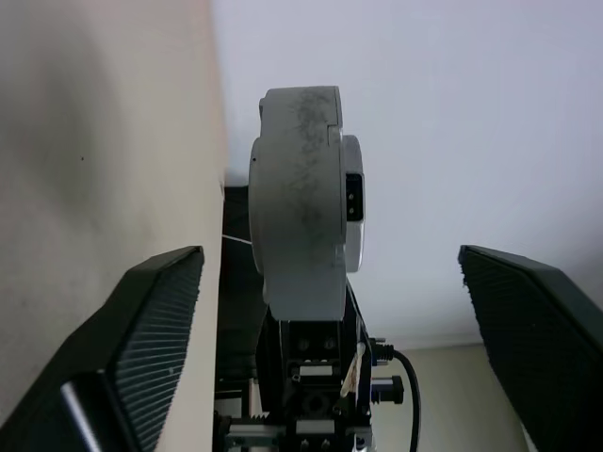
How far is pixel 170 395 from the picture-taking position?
79mm

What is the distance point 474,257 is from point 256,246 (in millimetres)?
56

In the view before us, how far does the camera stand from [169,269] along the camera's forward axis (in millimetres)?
79

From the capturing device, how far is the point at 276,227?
0.091 m

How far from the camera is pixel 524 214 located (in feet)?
3.036

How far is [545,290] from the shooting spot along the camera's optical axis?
68 mm

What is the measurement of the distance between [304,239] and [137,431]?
52 mm

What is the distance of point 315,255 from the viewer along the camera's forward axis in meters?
0.094

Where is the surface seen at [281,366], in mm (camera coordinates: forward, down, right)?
(189, 71, -10)

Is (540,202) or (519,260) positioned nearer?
(519,260)

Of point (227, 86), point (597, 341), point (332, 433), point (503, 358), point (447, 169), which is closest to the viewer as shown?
point (597, 341)

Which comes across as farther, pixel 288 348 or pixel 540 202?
pixel 540 202

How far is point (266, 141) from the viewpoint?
98 mm

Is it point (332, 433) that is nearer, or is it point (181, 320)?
point (181, 320)

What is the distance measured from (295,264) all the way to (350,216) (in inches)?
0.75

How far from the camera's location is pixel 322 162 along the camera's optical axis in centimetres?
9.1

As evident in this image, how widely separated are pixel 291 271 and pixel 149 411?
0.045 metres

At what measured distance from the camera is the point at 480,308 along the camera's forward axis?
93 millimetres

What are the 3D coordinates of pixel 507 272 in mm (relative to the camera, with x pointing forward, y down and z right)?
(79, 10, 44)

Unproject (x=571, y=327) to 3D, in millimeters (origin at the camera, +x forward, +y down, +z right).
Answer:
(61, 17, 45)

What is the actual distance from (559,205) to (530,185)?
0.361 feet

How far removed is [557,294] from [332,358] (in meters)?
0.137

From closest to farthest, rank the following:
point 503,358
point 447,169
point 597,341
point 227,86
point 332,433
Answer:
point 597,341 → point 503,358 → point 332,433 → point 227,86 → point 447,169
